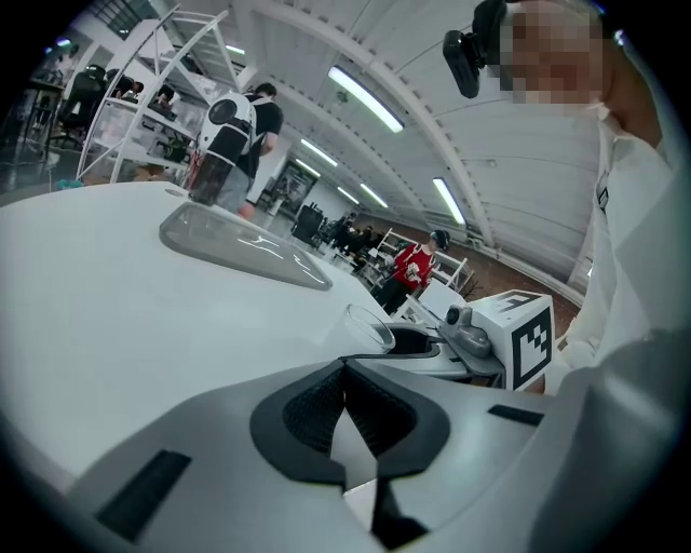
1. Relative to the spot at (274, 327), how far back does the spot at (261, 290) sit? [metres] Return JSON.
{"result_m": 0.046}
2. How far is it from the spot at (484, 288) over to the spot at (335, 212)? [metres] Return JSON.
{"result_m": 4.574}
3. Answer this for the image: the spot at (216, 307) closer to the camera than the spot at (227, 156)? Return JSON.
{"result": true}
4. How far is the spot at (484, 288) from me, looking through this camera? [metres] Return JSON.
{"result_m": 2.902}
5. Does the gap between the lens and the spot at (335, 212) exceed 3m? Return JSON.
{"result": true}
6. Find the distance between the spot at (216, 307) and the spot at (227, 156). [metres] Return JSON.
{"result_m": 0.419}
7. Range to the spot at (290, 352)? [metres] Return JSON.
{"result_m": 0.170}
